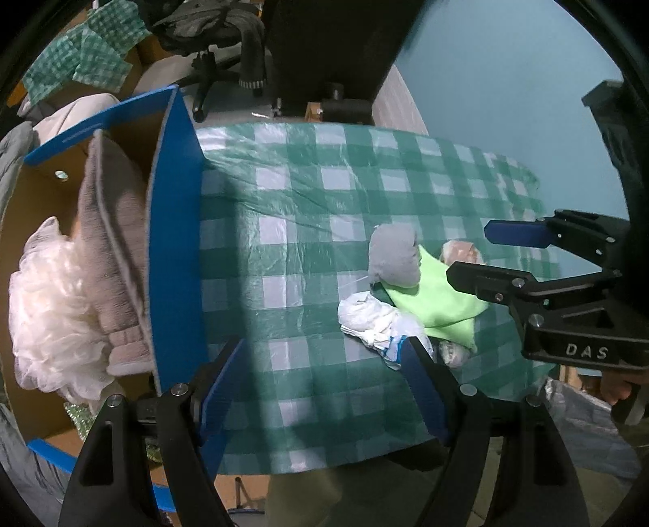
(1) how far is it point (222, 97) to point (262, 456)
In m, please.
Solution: 1.459 metres
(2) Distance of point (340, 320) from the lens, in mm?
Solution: 211 millimetres
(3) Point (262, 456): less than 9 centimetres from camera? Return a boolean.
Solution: false
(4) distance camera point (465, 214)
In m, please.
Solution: 0.282 metres
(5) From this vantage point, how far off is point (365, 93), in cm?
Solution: 90.6 centimetres
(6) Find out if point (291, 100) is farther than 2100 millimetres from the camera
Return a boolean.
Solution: false
